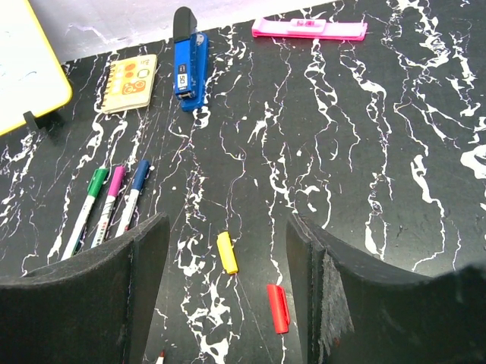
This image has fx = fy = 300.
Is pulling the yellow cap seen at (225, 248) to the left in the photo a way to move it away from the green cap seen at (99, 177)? No.
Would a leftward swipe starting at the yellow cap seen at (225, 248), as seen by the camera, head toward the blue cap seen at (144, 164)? Yes.
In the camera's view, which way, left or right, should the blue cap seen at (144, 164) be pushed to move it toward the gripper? Right.
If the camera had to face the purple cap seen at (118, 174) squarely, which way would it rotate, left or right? Left.
